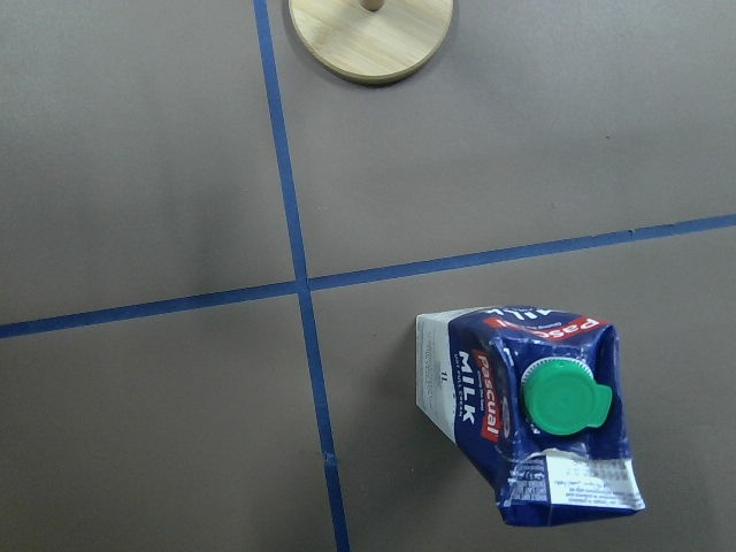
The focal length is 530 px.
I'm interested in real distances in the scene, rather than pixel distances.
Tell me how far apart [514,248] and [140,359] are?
29.5 centimetres

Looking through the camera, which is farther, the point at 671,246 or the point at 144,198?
the point at 671,246

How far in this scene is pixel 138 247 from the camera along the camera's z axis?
0.397 metres

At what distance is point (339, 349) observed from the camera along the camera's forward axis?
40.6 cm

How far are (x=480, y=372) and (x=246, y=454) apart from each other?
0.211m

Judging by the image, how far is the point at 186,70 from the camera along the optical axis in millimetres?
402

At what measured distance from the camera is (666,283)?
0.424 metres

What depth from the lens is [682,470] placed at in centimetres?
42.2

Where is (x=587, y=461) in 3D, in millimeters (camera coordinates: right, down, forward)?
(93, 78, 227)

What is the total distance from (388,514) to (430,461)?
0.051 metres

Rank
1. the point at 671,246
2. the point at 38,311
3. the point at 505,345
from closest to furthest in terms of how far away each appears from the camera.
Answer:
1. the point at 505,345
2. the point at 38,311
3. the point at 671,246

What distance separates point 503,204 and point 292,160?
0.166 m

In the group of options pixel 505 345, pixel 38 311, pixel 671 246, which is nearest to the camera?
pixel 505 345

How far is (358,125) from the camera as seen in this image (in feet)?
1.346

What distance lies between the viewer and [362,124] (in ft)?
1.347

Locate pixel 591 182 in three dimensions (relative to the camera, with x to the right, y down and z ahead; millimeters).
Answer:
(176, -76, 421)

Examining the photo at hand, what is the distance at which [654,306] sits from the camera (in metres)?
0.423

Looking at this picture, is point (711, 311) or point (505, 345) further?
point (711, 311)

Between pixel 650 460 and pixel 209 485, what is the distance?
1.117 ft

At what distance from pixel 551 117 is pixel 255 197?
23.8cm

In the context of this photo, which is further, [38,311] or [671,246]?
[671,246]

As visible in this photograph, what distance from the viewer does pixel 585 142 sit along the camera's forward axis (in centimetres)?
42.2

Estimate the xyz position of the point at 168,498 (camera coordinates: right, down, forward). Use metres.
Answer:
(-0.148, 0.162, 0.395)
